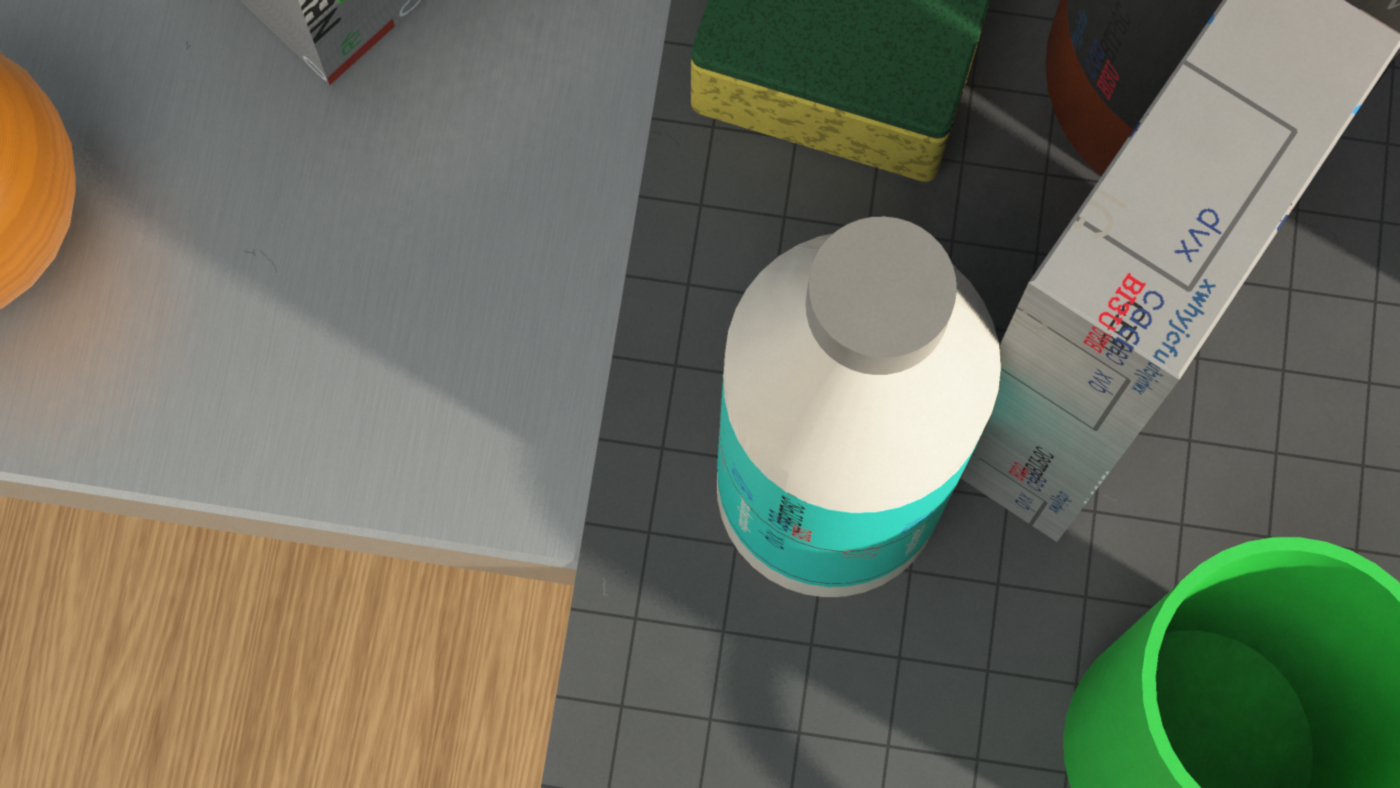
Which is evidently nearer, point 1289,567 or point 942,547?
point 1289,567

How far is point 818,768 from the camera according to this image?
63.0 cm

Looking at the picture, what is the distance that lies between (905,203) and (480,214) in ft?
0.397

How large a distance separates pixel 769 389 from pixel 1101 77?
16.9 centimetres

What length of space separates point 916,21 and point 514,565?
18.6 cm

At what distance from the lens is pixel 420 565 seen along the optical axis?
1410 millimetres

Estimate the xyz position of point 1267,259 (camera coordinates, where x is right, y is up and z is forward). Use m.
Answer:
(0.161, 0.038, 0.669)

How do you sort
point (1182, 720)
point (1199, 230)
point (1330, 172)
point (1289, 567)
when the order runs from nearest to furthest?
point (1199, 230), point (1289, 567), point (1182, 720), point (1330, 172)

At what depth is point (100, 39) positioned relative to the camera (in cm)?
68.5

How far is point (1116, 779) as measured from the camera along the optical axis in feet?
1.876

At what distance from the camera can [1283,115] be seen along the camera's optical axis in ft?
1.648

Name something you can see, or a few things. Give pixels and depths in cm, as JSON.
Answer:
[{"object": "box", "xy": [1168, 244], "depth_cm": 49.5}]

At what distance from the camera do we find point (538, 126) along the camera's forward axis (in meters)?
0.679

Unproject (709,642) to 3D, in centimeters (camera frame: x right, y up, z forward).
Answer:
(0.3, -6.7, 63.9)

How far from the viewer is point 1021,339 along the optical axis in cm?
52.5

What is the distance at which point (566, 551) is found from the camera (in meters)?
0.646

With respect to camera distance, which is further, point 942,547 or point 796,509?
point 942,547

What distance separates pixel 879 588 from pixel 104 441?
217 millimetres
